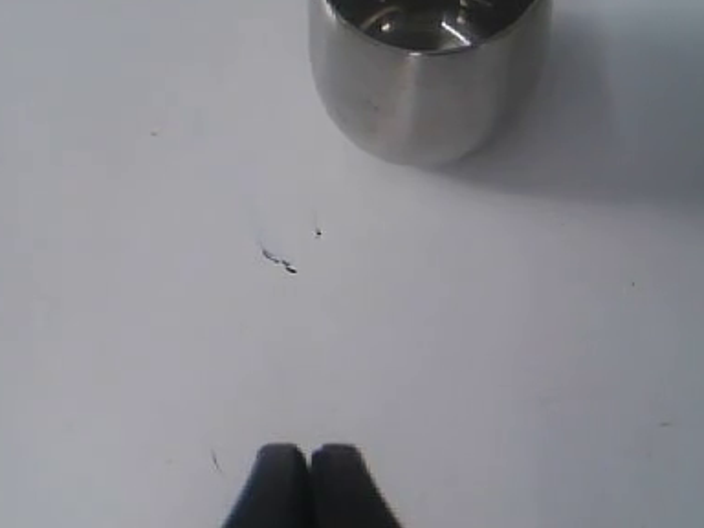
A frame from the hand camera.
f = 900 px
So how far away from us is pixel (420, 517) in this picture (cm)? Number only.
27.3

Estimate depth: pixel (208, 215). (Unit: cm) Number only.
31.6

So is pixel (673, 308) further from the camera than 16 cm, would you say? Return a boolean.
True

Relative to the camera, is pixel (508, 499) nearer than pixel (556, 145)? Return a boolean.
True

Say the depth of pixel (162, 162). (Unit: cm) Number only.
32.6

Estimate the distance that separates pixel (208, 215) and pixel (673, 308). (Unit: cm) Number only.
15.8

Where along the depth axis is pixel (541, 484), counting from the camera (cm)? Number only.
27.6

